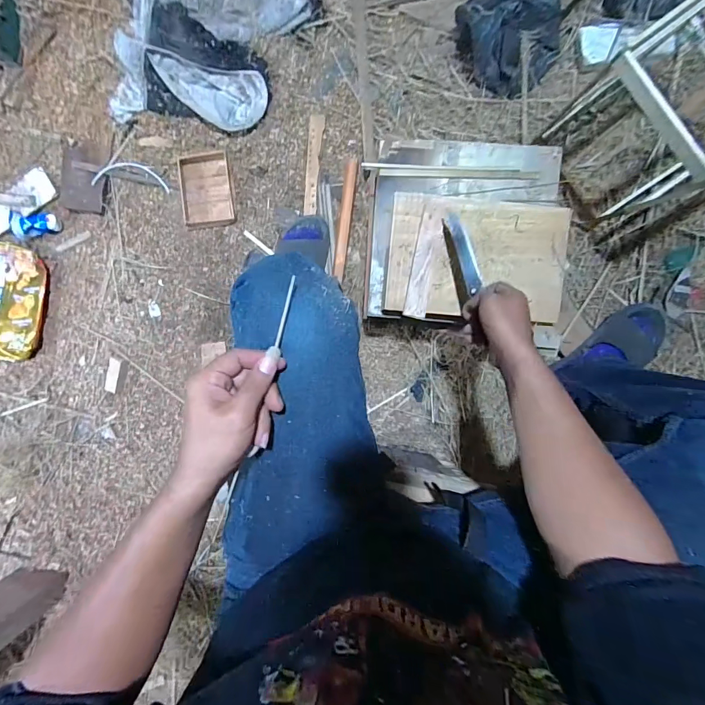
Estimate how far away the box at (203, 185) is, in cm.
91.8
